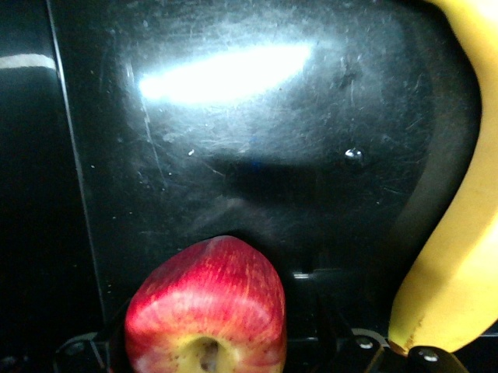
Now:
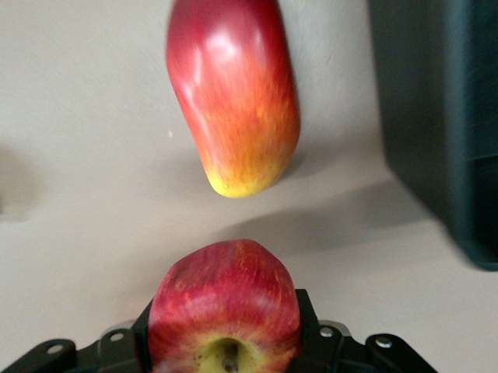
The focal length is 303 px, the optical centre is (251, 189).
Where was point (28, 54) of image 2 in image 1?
out of view
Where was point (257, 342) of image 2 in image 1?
moved
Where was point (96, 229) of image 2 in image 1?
out of view
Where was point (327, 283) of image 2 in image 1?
out of view
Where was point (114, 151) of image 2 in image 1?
out of view
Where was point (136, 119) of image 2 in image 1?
out of view
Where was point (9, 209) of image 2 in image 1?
out of view
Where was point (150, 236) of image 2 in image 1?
out of view
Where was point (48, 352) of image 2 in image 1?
on the gripper
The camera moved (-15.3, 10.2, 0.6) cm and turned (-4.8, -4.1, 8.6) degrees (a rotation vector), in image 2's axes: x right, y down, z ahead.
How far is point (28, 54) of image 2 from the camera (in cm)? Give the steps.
Same point in image 1: out of view, so can't triangulate
Estimated depth: about 19.0 cm
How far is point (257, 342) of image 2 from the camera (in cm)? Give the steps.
Same point in image 1: it moved, so can't triangulate
Estimated depth: about 11.9 cm
